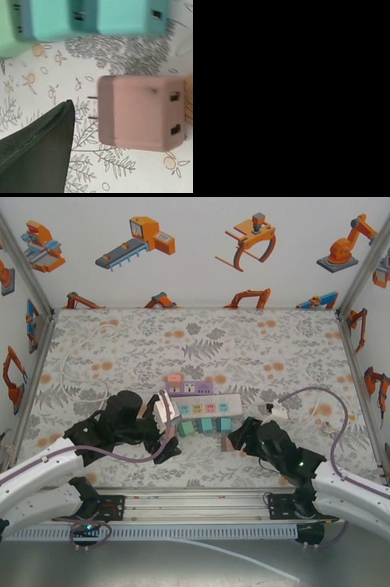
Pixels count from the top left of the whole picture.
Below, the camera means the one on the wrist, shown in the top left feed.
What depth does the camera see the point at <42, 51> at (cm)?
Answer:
26.2 centimetres.
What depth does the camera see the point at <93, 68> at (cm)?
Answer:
22.8 centimetres.
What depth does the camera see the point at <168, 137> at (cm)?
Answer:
17.0 centimetres.
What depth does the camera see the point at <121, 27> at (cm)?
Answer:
17.7 centimetres.
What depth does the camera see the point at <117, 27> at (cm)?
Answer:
17.9 centimetres.
